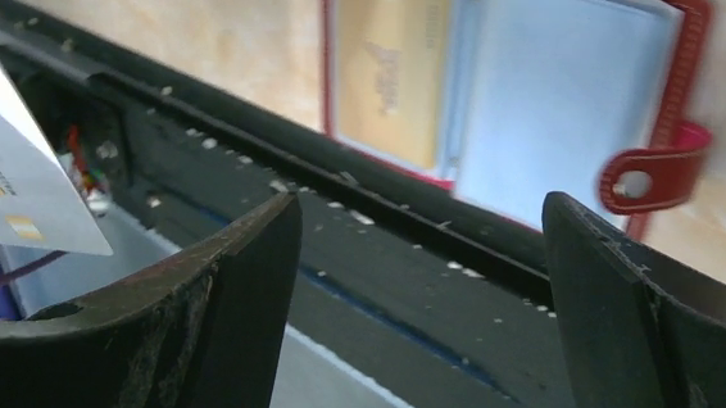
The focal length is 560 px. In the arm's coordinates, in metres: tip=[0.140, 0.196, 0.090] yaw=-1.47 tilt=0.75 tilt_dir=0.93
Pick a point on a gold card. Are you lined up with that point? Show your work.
Gold card: pixel (393, 4)
Spot straight below the gripper: (533, 119)
Offset right in the picture ≈ -0.064 m
Offset up in the picture ≈ 0.035 m
Picture right, in the arm's axes = (cos(yaw), sin(yaw)) = (cos(-1.47), sin(-1.47)) = (0.101, -0.995)
Picture up, in the arm's axes = (-sin(yaw), cos(yaw)) = (0.995, 0.101)
Move = offset right × picture right + offset up × picture up = -0.064 × (0.101, -0.995) + 0.035 × (0.995, 0.101) = (0.028, 0.067) m
Target = tip + move = (0.140, 0.196) + (0.028, 0.067) = (0.168, 0.263) m
Distance to move = √(0.028² + 0.067²) = 0.073 m
Lined up (within 0.02 m)? 0.073 ≥ 0.02, so no
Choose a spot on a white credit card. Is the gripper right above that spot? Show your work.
White credit card: pixel (3, 198)
Spot straight below the gripper: (533, 119)
Offset right in the picture ≈ -0.111 m
Offset up in the picture ≈ -0.008 m
Picture right, in the arm's axes = (cos(yaw), sin(yaw)) = (cos(-1.47), sin(-1.47)) = (0.101, -0.995)
Picture up, in the arm's axes = (-sin(yaw), cos(yaw)) = (0.995, 0.101)
Move = offset right × picture right + offset up × picture up = -0.111 × (0.101, -0.995) + (-0.008) × (0.995, 0.101) = (-0.019, 0.110) m
Target = tip + move = (0.140, 0.196) + (-0.019, 0.110) = (0.121, 0.306) m
Distance to move = √((-0.019)² + 0.110²) = 0.112 m
Lined up (within 0.02 m)? 0.112 ≥ 0.02, so no
